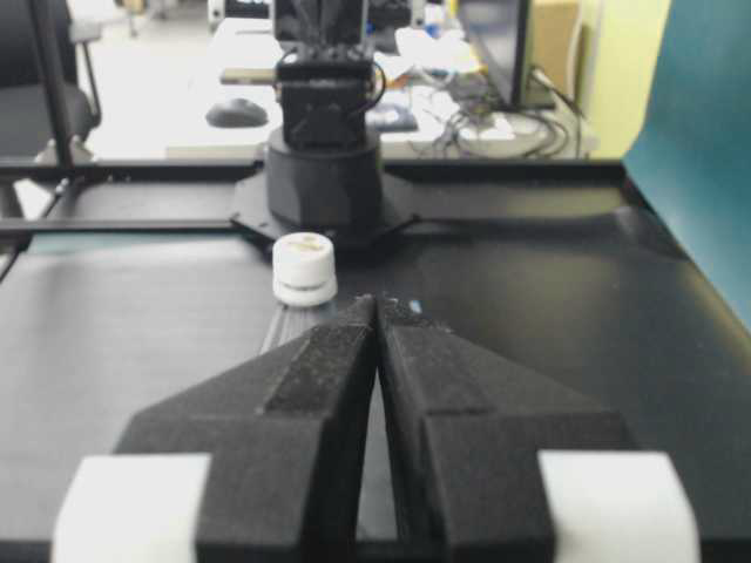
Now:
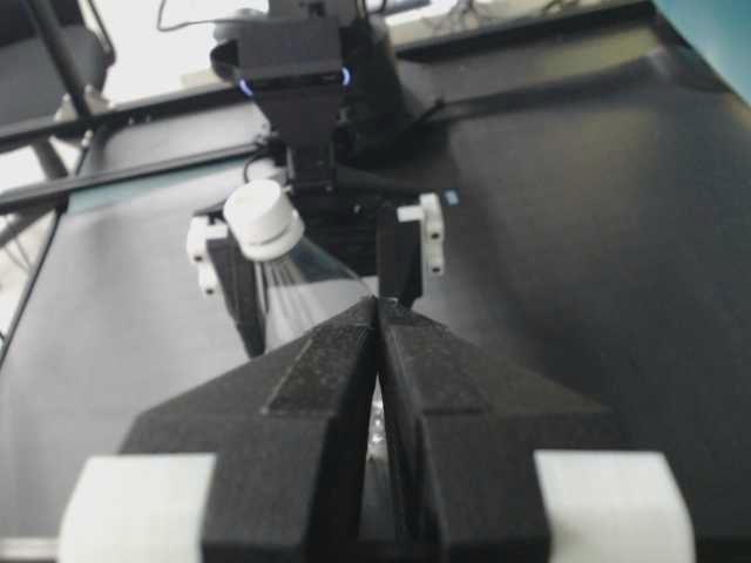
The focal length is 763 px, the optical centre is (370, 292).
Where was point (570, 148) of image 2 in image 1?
[534, 282]
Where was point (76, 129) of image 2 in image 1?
[53, 175]
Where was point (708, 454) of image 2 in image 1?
out of view
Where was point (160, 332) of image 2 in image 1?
[100, 385]
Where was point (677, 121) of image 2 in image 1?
[636, 276]
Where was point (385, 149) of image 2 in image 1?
[357, 250]
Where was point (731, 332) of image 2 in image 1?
hidden
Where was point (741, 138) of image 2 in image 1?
[693, 302]
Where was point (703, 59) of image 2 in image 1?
[665, 225]
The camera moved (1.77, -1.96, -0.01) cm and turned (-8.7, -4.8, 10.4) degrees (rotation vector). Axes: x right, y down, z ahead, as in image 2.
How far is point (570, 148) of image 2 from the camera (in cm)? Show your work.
In image 1: (534, 282)
Lens distortion: small
Corrected for the turn = (534, 282) rotated by (8.7, 4.8, -10.4) degrees = (590, 127)
Parallax in y = 127 - 148 = -21 px
Pixels from centre = 127 - 292 = -165 px
Depth = (focal length · move down - pixels from centre · move ahead) / parallax = (763 · (-1.96) - (-165) · (-0.01)) / (-21) = (-1495.48 - 1.65) / (-21) = -1497.13 / (-21) = 71.3 cm
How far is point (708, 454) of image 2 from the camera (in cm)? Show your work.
In image 1: out of view, so can't triangulate
Depth by eye ≈ 43.8 cm
